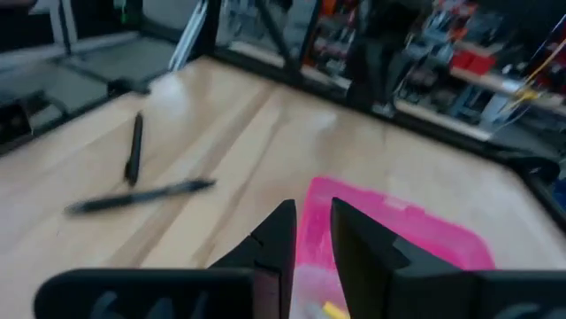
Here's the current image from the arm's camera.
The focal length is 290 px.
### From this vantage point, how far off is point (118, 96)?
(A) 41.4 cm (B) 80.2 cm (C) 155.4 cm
(A)

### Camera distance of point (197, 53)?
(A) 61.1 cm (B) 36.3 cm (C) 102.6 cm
(A)

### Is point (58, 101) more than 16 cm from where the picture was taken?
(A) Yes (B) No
(A)

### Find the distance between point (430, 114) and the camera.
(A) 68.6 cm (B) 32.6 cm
(A)

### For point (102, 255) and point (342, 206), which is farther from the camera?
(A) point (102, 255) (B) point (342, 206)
(A)

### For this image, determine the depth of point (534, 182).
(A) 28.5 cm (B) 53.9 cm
(B)

